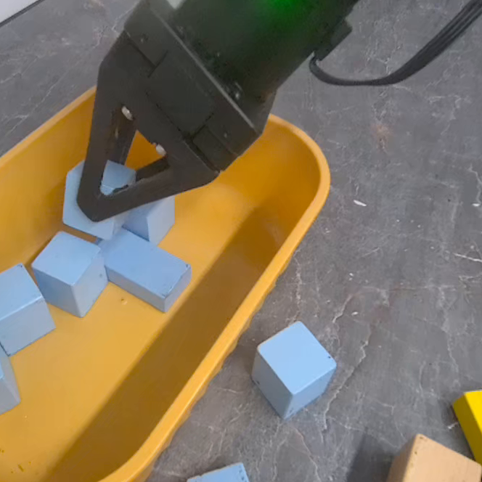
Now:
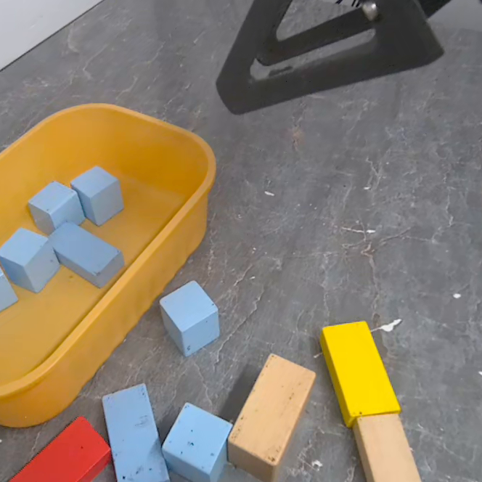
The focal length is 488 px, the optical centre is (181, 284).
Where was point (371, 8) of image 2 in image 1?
moved
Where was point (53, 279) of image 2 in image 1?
[100, 300]
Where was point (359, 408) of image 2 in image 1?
out of view
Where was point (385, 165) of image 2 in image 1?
out of view
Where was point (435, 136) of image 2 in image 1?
out of view
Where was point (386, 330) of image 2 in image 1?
out of view
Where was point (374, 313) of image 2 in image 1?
out of view
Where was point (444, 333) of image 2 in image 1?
out of view
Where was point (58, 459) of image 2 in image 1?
out of view
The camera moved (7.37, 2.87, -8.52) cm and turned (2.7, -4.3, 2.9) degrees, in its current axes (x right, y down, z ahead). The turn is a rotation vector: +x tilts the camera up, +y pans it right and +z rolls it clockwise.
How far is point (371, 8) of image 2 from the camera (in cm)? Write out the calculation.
In image 1: it moved, so can't triangulate
Depth by eye: about 15.7 cm
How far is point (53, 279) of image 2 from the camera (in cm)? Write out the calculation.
In image 1: (100, 300)
Lens distortion: small
Without the rotation = (100, 300) rotated by (-2.7, 4.3, -2.9) degrees = (139, 326)
Parallax in x = 139 - 53 = 86 px
Pixels from centre = 139 - 181 = -42 px
Depth = (focal length * move right - pixels from centre * move ahead) / parallax = (488 * 7.37 - (-42) * (-8.52)) / 86 = (3596.56 - 357.84) / 86 = 3238.72 / 86 = 37.7 cm
